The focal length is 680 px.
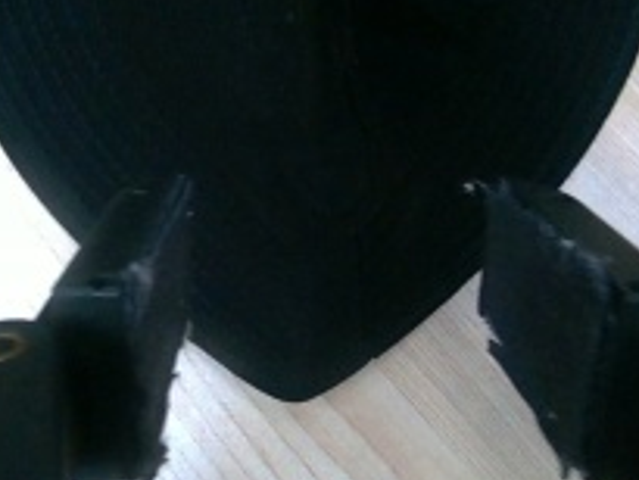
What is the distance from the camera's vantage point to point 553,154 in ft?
0.75

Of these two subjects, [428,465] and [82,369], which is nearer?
[82,369]

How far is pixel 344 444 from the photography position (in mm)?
227

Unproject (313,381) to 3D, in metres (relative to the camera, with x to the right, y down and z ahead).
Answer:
(-0.002, 0.044, 0.212)

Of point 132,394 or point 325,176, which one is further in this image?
point 325,176

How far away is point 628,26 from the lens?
232mm

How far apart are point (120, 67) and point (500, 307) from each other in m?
0.16

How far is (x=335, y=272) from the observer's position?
216mm

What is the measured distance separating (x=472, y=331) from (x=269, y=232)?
7.6 cm

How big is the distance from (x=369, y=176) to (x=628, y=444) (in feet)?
0.47

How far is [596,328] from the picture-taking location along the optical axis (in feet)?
0.25

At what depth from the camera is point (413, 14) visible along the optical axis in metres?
0.21

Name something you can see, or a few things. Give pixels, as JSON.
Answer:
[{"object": "cap", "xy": [297, 60]}]

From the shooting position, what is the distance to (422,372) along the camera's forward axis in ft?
0.76

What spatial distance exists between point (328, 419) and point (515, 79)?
0.418 feet

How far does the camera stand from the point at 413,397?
0.23m

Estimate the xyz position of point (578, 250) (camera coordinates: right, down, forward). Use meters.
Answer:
(0.030, 0.001, 0.081)

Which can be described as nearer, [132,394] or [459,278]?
[132,394]
